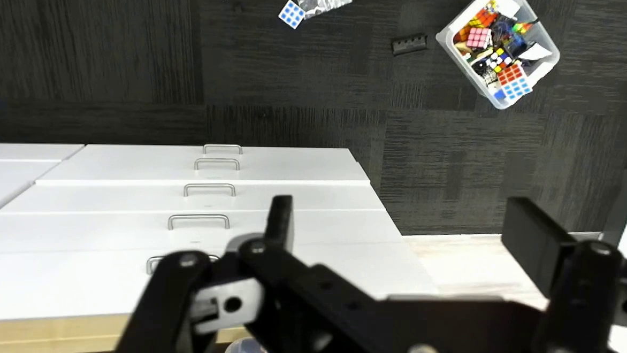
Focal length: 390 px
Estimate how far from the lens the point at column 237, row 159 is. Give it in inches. Depth: 44.3in.
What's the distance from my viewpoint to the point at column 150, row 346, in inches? Looks like 3.2in.
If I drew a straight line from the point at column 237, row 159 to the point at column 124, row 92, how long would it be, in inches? 16.8in or so.
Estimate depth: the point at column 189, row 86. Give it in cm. 123.6cm.
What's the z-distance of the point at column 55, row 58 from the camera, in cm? Roughly 116.2cm from the viewpoint.
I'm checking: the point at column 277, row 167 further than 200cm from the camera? No
